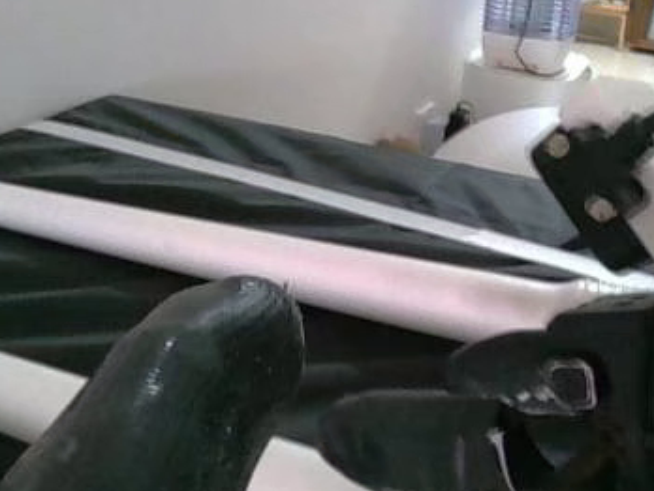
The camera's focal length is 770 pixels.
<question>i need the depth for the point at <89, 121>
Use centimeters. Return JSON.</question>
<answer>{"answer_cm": 69.5}</answer>
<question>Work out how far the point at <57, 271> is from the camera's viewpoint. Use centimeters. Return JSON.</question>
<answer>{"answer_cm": 46.8}</answer>
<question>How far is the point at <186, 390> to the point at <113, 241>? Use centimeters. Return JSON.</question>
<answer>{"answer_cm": 41.0}</answer>
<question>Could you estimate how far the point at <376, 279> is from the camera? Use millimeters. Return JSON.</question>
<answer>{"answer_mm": 387}</answer>
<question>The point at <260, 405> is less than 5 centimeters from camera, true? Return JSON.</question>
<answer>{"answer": false}</answer>
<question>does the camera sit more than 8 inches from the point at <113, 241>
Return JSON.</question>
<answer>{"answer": true}</answer>
